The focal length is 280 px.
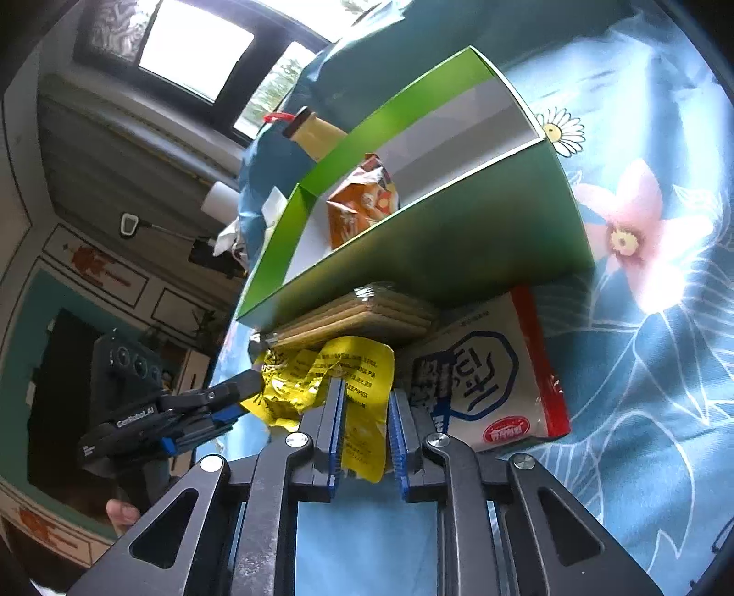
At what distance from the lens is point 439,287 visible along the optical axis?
14.0cm

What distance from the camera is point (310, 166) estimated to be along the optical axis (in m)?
0.533

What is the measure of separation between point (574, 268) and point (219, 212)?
1.323 m

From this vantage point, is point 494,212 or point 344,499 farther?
point 344,499

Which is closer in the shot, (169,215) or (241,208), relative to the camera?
(241,208)

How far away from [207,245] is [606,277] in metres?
1.551

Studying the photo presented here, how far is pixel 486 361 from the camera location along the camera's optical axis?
0.370 ft

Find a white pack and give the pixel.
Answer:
(486, 380)

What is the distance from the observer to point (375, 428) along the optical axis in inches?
4.91

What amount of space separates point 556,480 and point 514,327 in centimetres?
7.1

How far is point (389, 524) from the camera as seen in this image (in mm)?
114

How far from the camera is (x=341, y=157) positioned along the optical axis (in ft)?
0.944

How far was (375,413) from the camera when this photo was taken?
12.5 cm

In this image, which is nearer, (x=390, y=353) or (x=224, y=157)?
(x=390, y=353)

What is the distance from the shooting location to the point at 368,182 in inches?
7.13

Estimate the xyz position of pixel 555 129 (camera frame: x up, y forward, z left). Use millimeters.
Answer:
(134, 138, -139)

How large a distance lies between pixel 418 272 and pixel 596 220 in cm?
9.8

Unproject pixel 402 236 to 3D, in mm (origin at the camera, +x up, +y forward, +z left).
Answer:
(32, 113, -15)
